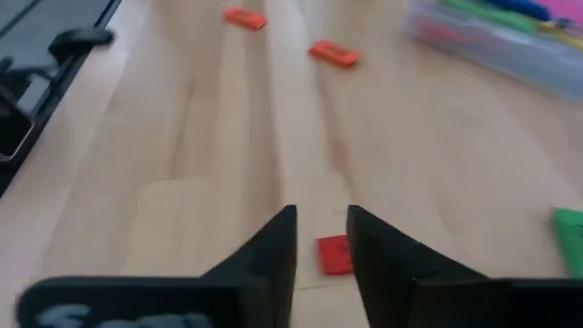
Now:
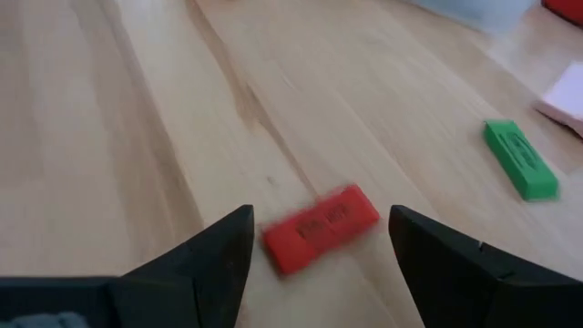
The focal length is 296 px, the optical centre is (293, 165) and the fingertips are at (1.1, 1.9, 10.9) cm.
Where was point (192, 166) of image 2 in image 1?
[289, 191]
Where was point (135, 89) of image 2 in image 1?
[267, 133]
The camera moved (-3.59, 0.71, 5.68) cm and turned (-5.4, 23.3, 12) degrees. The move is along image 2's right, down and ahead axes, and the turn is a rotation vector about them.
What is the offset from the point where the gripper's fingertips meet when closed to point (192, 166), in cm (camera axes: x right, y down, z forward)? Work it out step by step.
Same point in image 1: (289, 191)
Lens distortion: small
With the camera's turn undone = (289, 191) rotated by (5.4, -23.3, -12) degrees = (165, 178)
Shift in x = 165 − 192 = -27 px
Pixels from centre = 165 − 293 = -128 px
Depth = (focal length × move right − pixels from centre × move ahead) / shift = (296 × (-3.59) − (-128) × 5.68) / (-27) = (-1062.64 − (-727.04)) / (-27) = -335.6 / (-27) = 12.4 cm
Right of the camera = (x − centre x) × depth / focal length = (192 − 293) × 12.4 / 296 = -4.2 cm
Down from the camera = (y − centre y) × depth / focal length = (166 − 165) × 12.4 / 296 = 0.0 cm
From the fingertips = (right, down, depth) − fingertips = (-4.2, 0.0, 12.4) − (1.1, 1.9, 10.9) = (-5.3, -1.9, 1.5) cm
Between the fingers? no
